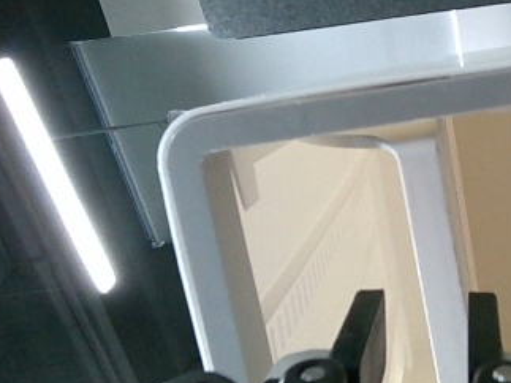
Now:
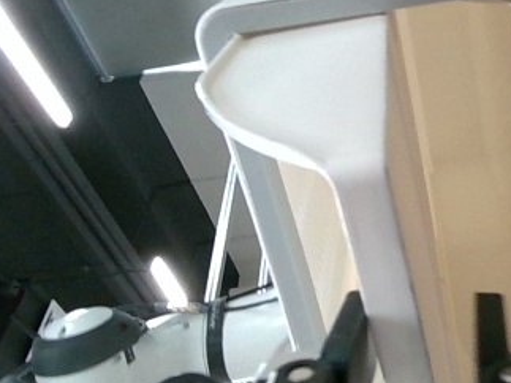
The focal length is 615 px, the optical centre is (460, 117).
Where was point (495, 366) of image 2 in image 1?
on the gripper
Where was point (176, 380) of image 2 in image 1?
on the gripper
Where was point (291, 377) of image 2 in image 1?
on the gripper
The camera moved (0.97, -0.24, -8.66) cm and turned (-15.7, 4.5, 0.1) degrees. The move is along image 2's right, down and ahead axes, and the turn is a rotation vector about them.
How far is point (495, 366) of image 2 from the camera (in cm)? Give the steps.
Same point in image 1: it moves with the camera, so can't triangulate
Depth by eye ≈ 12.3 cm
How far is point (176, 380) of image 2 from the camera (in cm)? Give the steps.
Same point in image 1: it moves with the camera, so can't triangulate
Depth by eye ≈ 11.2 cm
